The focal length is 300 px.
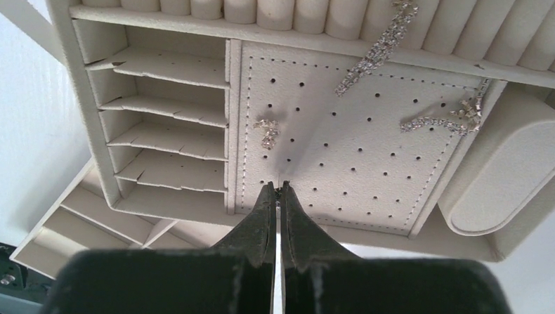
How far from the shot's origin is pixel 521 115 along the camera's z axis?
4.76 inches

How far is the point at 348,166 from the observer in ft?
0.494

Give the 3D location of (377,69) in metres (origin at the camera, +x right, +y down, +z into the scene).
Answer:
(0.040, -0.035, 0.121)

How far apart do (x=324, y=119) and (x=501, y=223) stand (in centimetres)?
10.6

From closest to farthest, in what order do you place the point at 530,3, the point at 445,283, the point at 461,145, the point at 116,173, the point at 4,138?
1. the point at 445,283
2. the point at 530,3
3. the point at 461,145
4. the point at 116,173
5. the point at 4,138

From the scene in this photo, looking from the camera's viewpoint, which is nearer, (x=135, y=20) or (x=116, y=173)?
(x=135, y=20)

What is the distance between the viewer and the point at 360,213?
0.168 metres

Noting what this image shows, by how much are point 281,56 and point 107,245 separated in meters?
0.287

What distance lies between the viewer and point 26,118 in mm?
241

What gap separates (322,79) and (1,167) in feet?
1.022

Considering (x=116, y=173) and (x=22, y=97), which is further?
(x=22, y=97)

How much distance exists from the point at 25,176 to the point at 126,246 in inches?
4.45

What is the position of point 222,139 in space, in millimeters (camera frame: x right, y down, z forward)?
(-30, -10, 165)

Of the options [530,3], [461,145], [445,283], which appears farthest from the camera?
[461,145]

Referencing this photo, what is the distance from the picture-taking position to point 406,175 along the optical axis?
15.0cm

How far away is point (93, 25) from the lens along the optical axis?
0.407 feet

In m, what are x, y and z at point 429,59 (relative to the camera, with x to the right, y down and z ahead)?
(0.058, -0.037, 0.114)

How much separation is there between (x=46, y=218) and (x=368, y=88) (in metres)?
0.300

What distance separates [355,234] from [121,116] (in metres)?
0.142

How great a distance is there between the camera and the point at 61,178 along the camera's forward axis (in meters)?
0.278

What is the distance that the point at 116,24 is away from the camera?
0.141 m

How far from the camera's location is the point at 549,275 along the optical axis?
308 millimetres
